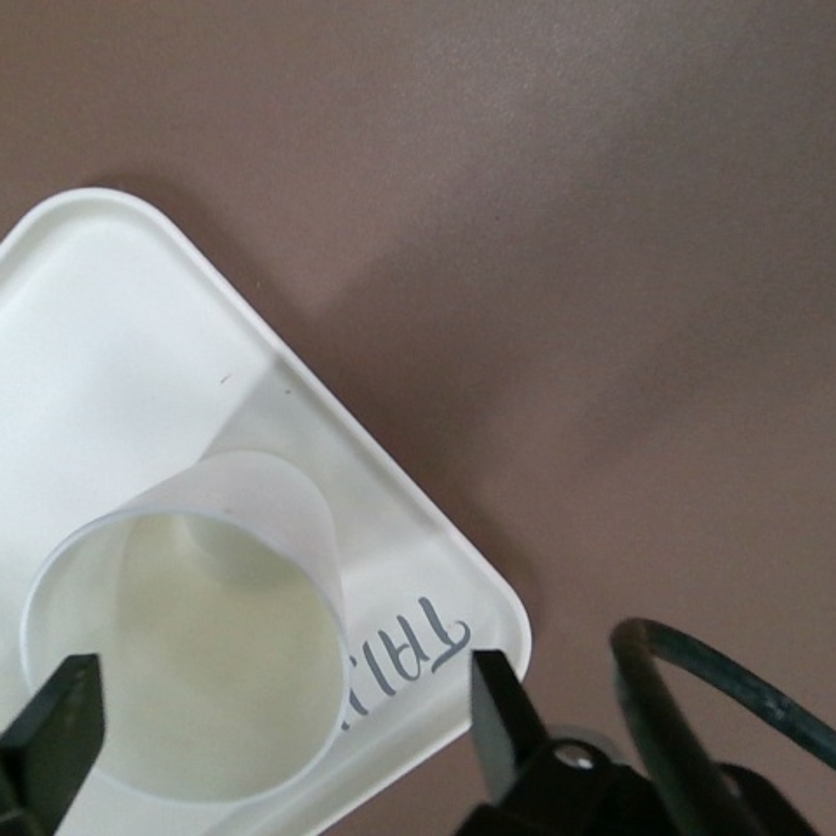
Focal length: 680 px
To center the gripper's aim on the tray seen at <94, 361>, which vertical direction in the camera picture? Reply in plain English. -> Up, in the image.
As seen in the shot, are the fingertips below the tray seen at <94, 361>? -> Yes.
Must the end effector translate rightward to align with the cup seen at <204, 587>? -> no
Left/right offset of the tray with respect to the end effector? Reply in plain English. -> That's 6.6 cm to the left.
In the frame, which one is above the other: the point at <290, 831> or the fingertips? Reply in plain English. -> The fingertips appear above the point at <290, 831> in the frame.
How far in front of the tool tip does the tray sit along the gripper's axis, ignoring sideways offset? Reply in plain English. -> Roughly 6.7 cm ahead of the tips.
